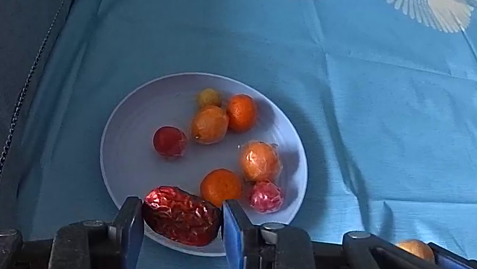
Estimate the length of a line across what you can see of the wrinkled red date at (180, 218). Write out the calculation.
Real span ≈ 1.8 cm
Edges: (171, 240), (191, 194)
Apparent span = √((191 - 171)² + (240 - 194)²) = 50 px
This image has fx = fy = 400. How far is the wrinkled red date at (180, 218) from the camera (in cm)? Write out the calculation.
Distance from the camera = focal length × real span / apparent span = 400 × 1.8 / 50 = 14.4 cm
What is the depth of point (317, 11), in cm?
54.8
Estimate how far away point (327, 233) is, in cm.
34.4
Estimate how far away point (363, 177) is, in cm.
39.2
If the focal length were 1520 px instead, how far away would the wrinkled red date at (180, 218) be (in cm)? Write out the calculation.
Distance from the camera = focal length × real span / apparent span = 1520 × 1.8 / 50 = 54.7 cm
